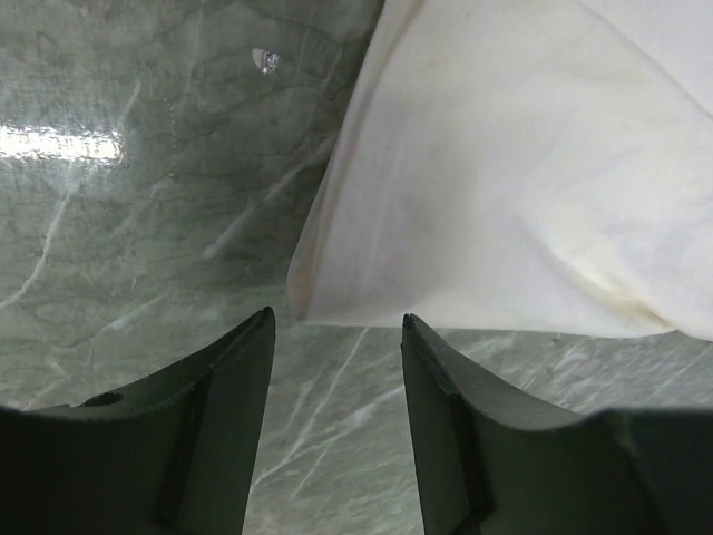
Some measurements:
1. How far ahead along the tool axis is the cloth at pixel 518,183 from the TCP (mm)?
56
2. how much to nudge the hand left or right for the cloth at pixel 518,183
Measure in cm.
7.0 to the right
